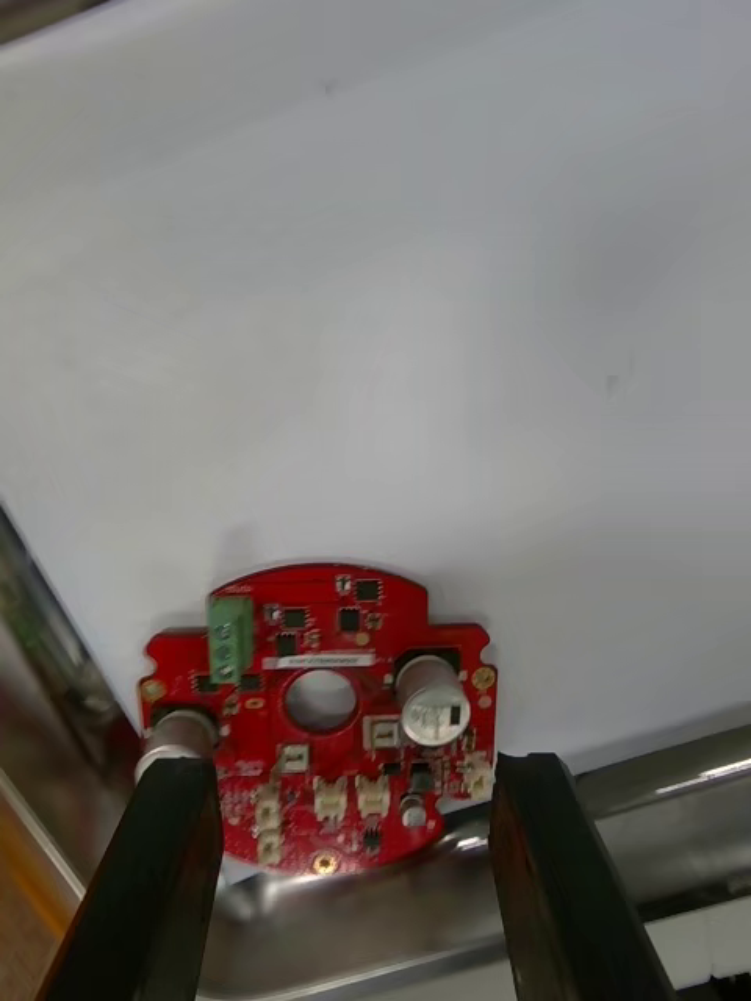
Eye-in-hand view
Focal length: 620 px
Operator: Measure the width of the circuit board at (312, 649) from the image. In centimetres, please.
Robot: I'd say 9.1 centimetres.
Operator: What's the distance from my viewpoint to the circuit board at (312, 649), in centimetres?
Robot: Maybe 15.3 centimetres.
